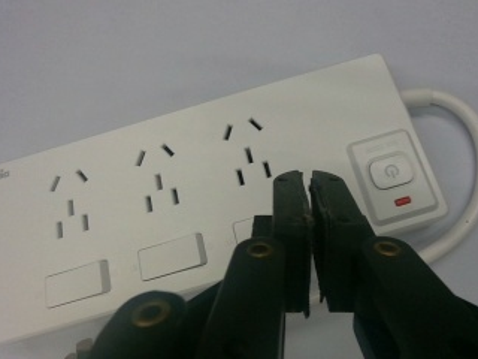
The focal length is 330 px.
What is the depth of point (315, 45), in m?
0.19
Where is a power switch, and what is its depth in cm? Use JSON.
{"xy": [390, 168], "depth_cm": 14.1}
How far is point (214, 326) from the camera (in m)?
0.05
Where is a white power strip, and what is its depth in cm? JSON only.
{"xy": [115, 214], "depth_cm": 14.9}
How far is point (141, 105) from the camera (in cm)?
19.3
